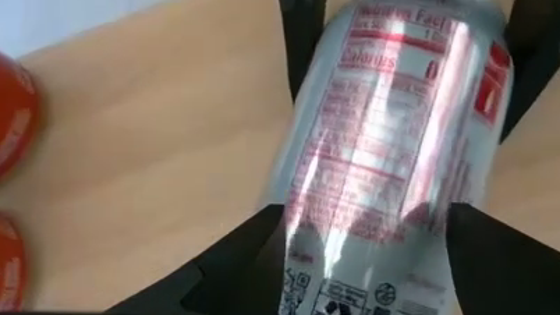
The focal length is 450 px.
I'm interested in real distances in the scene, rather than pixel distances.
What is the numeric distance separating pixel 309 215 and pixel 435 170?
0.034 m

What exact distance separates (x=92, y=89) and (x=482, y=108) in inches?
6.57

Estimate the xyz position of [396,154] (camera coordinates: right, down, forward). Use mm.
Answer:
(30, -1, 112)

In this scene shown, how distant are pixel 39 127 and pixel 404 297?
0.584ft

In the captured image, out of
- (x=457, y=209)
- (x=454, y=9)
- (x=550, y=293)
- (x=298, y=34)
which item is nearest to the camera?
(x=550, y=293)

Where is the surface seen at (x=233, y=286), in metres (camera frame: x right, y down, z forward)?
(-0.007, 0.019, 0.067)

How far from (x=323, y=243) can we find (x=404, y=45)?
0.185ft

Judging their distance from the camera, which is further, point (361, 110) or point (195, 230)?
point (195, 230)

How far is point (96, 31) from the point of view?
0.217 metres

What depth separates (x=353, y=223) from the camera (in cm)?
10.9

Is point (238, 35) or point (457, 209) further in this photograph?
point (238, 35)

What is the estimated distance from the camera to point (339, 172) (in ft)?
0.376

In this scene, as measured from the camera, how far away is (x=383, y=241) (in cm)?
10.7

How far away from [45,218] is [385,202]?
0.501ft

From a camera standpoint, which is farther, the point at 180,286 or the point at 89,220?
the point at 89,220

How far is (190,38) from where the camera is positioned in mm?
204

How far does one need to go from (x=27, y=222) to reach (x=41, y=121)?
0.146 feet

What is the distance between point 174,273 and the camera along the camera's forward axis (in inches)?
2.85

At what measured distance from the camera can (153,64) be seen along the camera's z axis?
20.5 centimetres

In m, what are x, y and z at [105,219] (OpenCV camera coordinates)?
(-0.071, 0.025, 0.191)

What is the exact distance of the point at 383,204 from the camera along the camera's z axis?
10.9 centimetres

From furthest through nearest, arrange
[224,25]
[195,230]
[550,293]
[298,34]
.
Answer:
[224,25]
[195,230]
[298,34]
[550,293]

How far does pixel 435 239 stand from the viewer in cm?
11.0
